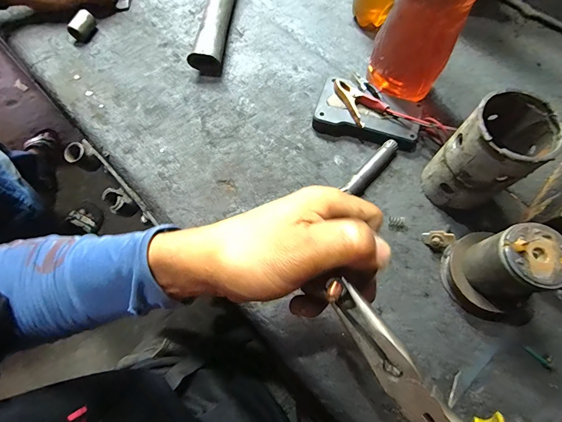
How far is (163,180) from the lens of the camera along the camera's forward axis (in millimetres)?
346

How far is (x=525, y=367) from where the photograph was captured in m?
0.275

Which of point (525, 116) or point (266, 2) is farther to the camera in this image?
point (266, 2)

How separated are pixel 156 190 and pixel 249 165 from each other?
0.342 ft

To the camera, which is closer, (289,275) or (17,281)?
(289,275)

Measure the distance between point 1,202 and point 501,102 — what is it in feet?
3.085

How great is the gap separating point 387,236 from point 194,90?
0.965 ft

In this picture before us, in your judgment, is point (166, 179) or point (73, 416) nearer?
point (73, 416)

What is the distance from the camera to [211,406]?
0.402 meters

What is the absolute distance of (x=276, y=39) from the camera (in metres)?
0.430

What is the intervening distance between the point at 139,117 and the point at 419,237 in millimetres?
351

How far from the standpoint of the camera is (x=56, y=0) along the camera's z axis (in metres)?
0.438

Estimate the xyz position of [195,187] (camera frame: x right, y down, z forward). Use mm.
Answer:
(-93, -25, 343)

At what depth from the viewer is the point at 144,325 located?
54.9 cm

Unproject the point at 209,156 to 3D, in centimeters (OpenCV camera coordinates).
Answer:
(-8.2, -6.3, 36.2)

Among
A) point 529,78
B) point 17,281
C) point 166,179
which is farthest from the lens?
point 529,78

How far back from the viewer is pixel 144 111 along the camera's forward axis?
15.39 inches

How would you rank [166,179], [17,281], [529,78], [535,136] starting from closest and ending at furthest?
[17,281]
[535,136]
[166,179]
[529,78]

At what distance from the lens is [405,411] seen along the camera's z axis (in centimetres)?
17.4

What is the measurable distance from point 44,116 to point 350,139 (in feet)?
5.418

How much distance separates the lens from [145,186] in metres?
0.343

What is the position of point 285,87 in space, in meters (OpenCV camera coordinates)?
(0.006, -0.157, 0.400)

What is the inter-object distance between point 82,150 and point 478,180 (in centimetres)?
42.1
